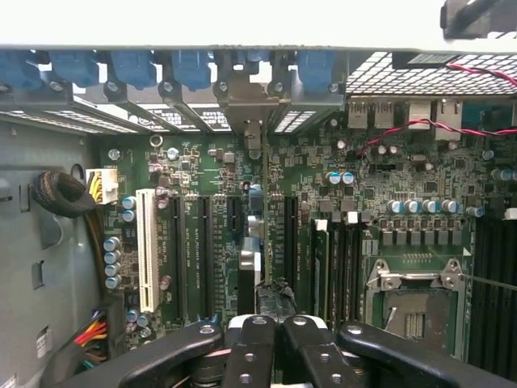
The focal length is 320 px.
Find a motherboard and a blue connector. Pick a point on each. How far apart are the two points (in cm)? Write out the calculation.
Motherboard: at (363, 228), depth: about 22.3 cm
Blue connector: at (76, 66), depth: about 10.4 cm
Gap across the image: about 15.0 cm
Depth gap = 22.3 - 10.4 = 11.9 cm
Distance = sqrt(gap across the image^2 + depth gap^2) = sqrt(15.0^2 + 11.9^2) = 19.1 cm
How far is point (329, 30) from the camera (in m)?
0.08
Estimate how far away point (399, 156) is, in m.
0.23
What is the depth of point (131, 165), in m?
0.23
